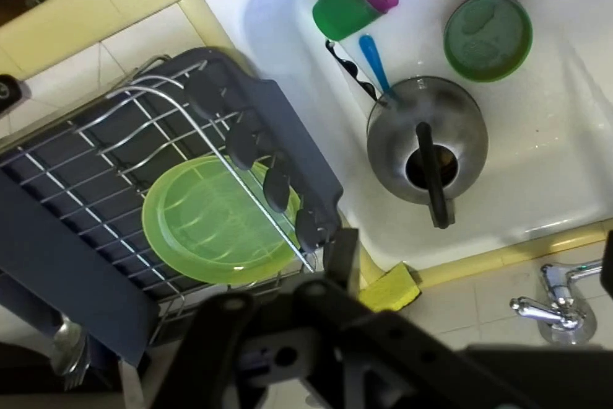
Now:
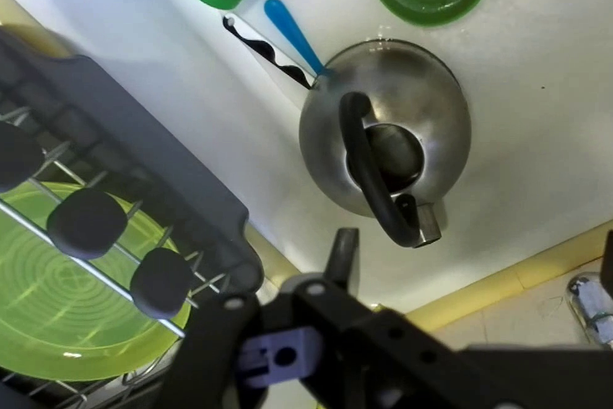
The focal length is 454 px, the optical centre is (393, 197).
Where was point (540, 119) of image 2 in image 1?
[531, 150]
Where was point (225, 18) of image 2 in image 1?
[328, 41]
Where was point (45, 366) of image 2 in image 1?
[197, 270]
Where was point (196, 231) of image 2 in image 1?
[307, 197]
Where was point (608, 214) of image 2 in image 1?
[564, 226]
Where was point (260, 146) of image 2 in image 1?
[337, 138]
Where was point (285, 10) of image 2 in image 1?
[373, 44]
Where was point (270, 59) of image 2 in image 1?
[353, 75]
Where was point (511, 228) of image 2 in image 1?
[501, 224]
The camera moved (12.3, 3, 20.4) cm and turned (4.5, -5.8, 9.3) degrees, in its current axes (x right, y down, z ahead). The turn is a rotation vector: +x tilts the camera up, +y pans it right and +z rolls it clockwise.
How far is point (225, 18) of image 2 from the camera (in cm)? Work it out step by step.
In image 1: (328, 41)
Lens distortion: small
Without the rotation = (328, 41) rotated by (-4.5, 5.8, -9.3) degrees = (355, 90)
Parallax in x = 355 − 225 = 130 px
Pixels from centre = 355 − 393 = -38 px
Depth = (focal length × move right − pixels from centre × move ahead) ÷ parallax = (454 × 12.3 − (-38) × 20.4) ÷ 130 = (5584.2 − (-775.2)) ÷ 130 = 6359.4 ÷ 130 = 48.9 cm
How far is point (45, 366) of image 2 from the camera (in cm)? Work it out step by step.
In image 1: (197, 270)
Lens distortion: small
Without the rotation = (197, 270) rotated by (-4.5, 5.8, -9.3) degrees = (263, 330)
Parallax in x = 263 − 45 = 218 px
Pixels from centre = 263 − 393 = -130 px
Depth = (focal length × move right − pixels from centre × move ahead) ÷ parallax = (454 × 12.3 − (-130) × 20.4) ÷ 218 = (5584.2 − (-2652)) ÷ 218 = 8236.2 ÷ 218 = 37.8 cm
